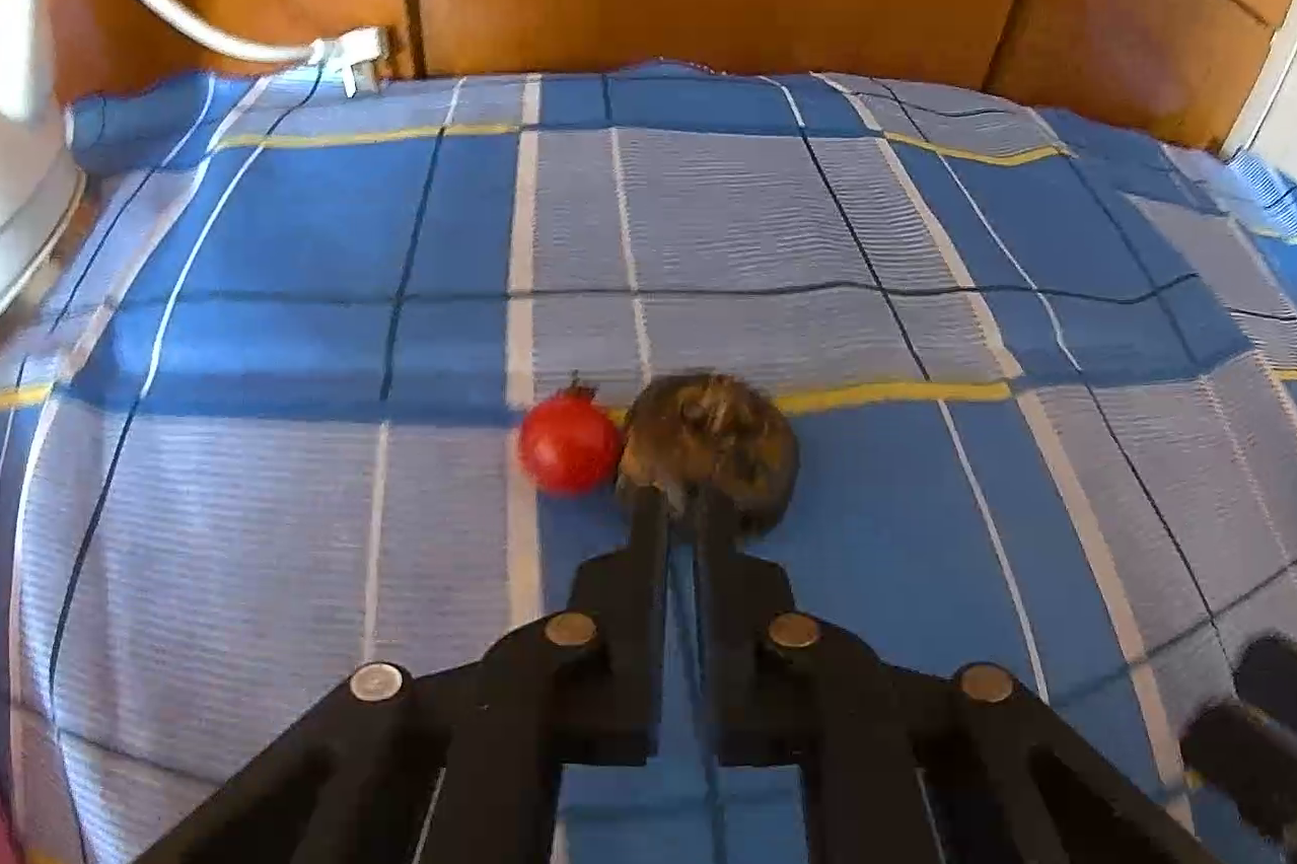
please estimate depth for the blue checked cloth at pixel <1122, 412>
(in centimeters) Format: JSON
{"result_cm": 20.2}
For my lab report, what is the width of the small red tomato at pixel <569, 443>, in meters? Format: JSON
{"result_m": 0.025}
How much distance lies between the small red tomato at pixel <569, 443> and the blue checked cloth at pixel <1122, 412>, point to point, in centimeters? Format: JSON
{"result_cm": 21.2}
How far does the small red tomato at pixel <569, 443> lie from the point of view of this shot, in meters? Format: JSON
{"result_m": 0.146}
